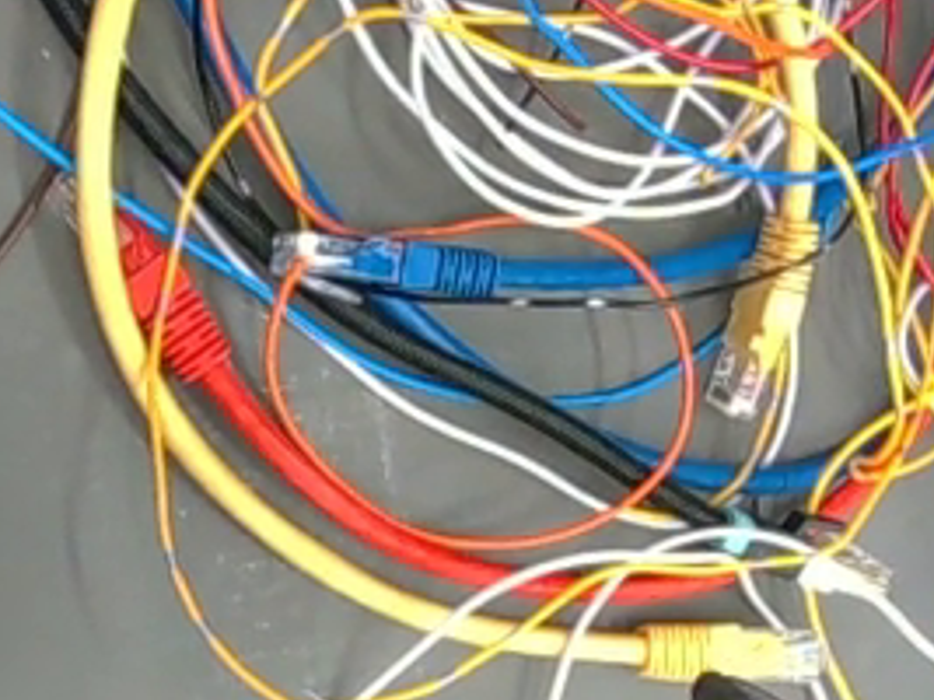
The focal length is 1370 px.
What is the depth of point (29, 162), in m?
0.246
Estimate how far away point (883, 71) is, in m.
0.309
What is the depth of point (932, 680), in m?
0.336
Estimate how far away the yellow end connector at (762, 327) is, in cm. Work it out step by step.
True size: about 4.3 cm
Opposite edges: (734, 413), (799, 217)
Size in the image = sqrt((799 - 734)^2 + (413 - 217)^2) = 206 px
Distance = focal length * true size / size in the image = 1370 * 4.3 / 206 = 28.6 cm
